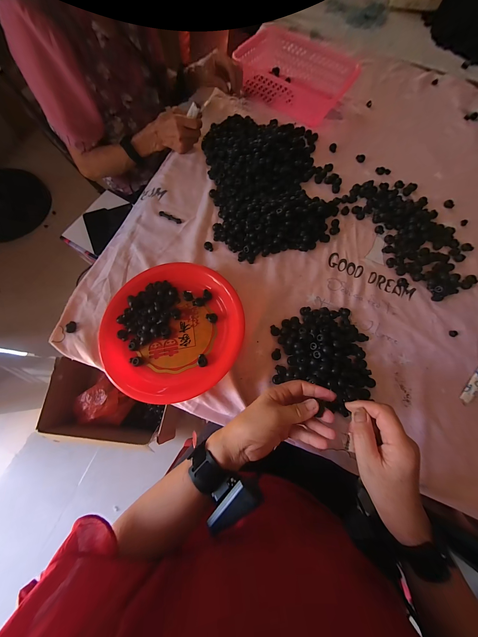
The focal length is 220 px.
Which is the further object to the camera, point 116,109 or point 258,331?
point 116,109

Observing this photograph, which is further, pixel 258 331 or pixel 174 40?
pixel 174 40

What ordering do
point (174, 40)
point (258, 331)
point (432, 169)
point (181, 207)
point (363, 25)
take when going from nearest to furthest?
1. point (258, 331)
2. point (181, 207)
3. point (432, 169)
4. point (363, 25)
5. point (174, 40)

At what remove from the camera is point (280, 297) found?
46.1 cm

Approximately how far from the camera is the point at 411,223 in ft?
1.619

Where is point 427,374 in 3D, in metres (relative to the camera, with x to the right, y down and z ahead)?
(0.368, 0.109, 0.427)

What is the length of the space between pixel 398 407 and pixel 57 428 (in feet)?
3.004

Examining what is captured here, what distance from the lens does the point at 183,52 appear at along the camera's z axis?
4.301 feet

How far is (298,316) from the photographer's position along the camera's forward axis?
45.0cm

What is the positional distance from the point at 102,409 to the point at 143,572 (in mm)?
613

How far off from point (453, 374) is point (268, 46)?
967 millimetres

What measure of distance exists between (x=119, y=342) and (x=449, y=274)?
2.270 ft

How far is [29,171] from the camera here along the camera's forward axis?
1.012 m

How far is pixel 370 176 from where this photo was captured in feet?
1.825

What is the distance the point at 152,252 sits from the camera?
478mm

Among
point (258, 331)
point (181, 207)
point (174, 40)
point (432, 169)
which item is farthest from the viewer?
point (174, 40)

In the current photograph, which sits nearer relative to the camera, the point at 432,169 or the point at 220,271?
the point at 220,271

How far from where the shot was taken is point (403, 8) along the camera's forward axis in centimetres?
74.6

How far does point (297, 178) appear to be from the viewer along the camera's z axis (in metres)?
0.532

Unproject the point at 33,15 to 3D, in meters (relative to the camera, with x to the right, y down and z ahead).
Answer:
(-0.358, -0.527, 0.380)

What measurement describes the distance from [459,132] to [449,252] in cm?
41.0

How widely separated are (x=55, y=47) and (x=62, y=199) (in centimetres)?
82.7

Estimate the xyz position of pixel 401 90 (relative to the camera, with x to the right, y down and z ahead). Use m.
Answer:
(0.482, -0.678, 0.649)
